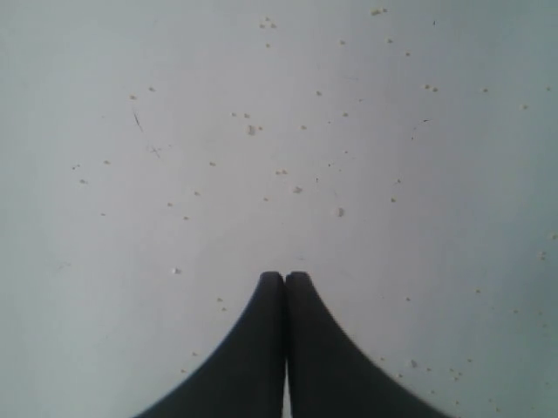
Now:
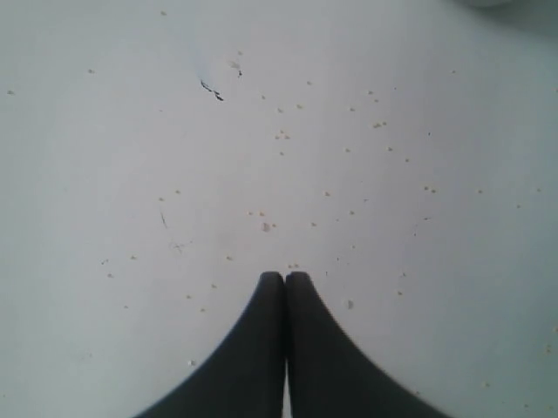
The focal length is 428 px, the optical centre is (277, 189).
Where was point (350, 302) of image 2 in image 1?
[341, 210]
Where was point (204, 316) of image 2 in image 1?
[187, 224]
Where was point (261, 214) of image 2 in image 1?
[247, 116]
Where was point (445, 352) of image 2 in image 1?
[438, 259]
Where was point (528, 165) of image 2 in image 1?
[541, 60]
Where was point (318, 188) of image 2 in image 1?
[309, 86]
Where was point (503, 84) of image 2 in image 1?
out of view
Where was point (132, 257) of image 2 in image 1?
[106, 162]
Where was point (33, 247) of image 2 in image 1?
out of view
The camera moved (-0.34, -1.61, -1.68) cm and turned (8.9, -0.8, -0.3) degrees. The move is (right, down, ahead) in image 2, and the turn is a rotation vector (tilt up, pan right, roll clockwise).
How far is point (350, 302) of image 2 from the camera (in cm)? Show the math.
In image 1: (341, 210)
Lens distortion: small
With the camera's turn undone = (341, 210) rotated by (-8.9, 0.8, 0.3) degrees = (348, 278)
Disparity in y = 278 - 302 = -24 px
Pixels from centre = 278 - 189 = 89 px
Depth = (focal length × move down - pixels from centre × move ahead) / disparity = (428 × (-1.61) - 89 × (-1.68)) / (-24) = (-689.08 - (-149.52)) / (-24) = -539.56 / (-24) = 22.5 cm
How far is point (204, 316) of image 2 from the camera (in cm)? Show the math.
In image 1: (187, 224)
Lens distortion: small
With the camera's turn undone = (187, 224) rotated by (-8.9, 0.8, 0.3) degrees = (191, 292)
Disparity in y = 292 - 316 = -24 px
Pixels from centre = 292 - 189 = 103 px
Depth = (focal length × move down - pixels from centre × move ahead) / disparity = (428 × (-1.61) - 103 × (-1.68)) / (-24) = (-689.08 - (-173.04)) / (-24) = -516.04 / (-24) = 21.5 cm
